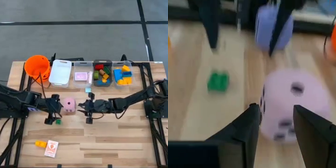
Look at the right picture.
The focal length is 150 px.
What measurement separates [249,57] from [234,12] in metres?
0.21

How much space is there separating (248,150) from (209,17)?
0.545 feet

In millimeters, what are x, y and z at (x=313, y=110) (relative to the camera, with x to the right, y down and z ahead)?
(72, 30, 174)

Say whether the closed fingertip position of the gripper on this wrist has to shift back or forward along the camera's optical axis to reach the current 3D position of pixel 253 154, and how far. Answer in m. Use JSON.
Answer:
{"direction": "back", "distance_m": 0.025}

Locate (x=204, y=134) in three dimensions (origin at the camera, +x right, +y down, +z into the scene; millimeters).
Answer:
(-68, 74, 226)

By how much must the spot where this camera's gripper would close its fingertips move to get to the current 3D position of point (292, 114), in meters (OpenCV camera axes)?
(0.027, 0.016, 0.062)

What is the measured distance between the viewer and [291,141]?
21.8 cm

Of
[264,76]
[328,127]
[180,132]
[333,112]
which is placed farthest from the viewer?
[264,76]

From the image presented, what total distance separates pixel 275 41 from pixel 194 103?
16.9cm

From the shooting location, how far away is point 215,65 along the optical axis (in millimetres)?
334

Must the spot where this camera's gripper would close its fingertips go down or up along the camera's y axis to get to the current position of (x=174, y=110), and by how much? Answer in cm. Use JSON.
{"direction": "down", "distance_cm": 2.3}

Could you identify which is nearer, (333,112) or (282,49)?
(333,112)

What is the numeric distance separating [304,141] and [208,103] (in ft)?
0.68

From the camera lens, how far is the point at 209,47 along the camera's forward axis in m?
0.38

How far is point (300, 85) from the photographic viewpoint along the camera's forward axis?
199 millimetres

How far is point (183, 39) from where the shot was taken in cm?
38.9

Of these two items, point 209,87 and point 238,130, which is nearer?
point 238,130

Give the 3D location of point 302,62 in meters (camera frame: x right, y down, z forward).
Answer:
(0.129, -0.054, 0.378)

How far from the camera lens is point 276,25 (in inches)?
7.08

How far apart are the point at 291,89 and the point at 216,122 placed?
12.8cm

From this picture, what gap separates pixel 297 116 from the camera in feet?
0.31

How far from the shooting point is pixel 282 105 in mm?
176

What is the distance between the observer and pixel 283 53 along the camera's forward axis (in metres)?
0.40

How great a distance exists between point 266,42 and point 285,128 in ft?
0.77

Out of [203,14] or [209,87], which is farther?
[209,87]

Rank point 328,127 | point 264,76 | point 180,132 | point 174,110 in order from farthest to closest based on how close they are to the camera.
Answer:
1. point 264,76
2. point 174,110
3. point 180,132
4. point 328,127

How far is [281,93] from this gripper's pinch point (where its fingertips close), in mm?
83
